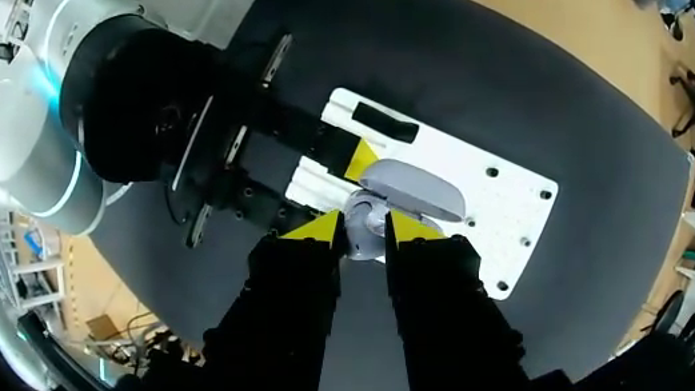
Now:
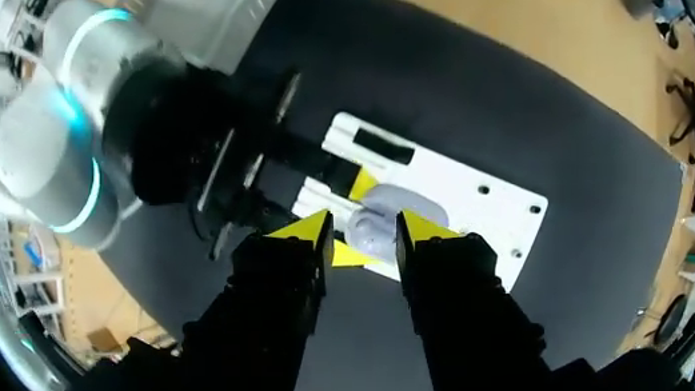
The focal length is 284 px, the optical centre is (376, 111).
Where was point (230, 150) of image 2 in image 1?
[207, 119]
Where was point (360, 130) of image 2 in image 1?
[360, 105]
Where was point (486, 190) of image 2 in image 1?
[494, 172]
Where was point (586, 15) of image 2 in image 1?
[590, 1]
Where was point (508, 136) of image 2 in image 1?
[518, 116]
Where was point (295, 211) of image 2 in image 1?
[289, 195]
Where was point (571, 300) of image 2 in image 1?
[578, 292]
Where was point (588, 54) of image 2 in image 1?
[593, 40]
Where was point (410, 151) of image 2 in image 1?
[413, 129]
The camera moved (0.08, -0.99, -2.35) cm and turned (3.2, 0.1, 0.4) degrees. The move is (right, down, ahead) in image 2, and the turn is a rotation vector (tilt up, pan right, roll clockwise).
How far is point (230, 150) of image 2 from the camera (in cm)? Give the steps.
Same point in image 1: (207, 119)
Lens distortion: too large to triangulate
Estimated depth ≈ 15.1 cm
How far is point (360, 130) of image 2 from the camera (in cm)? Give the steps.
Same point in image 1: (360, 105)
Lens distortion: small
With the camera's turn undone = (360, 105) rotated by (-3.2, -0.1, -0.4) degrees = (360, 121)
Parallax in y = 121 - 130 = -9 px, too small to triangulate
Estimated depth ≈ 31.2 cm
